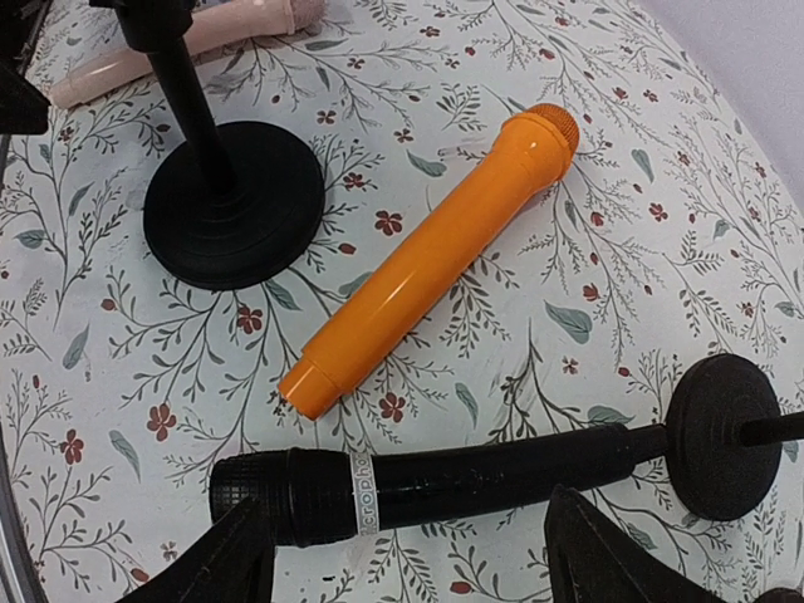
- Should the camera pan left to bring the pink microphone at (x=224, y=24) to the centre of the shot?
[A] no
[B] yes
- B
- If this photo were flipped vertically, top to bottom, would the orange microphone at (x=534, y=147) be on the right or left side of the pink microphone at (x=224, y=24)?
[A] right
[B] left
- A
- In a per-half count of items, which half's total, left or right, does the orange microphone at (x=534, y=147) add to?
[A] right
[B] left
- A
- Sorting the pink microphone at (x=224, y=24) and the orange microphone at (x=534, y=147) by pixel row counted from the top, largest first, which ends up first in the list: the orange microphone at (x=534, y=147) or the pink microphone at (x=224, y=24)?
[A] the orange microphone
[B] the pink microphone
- A
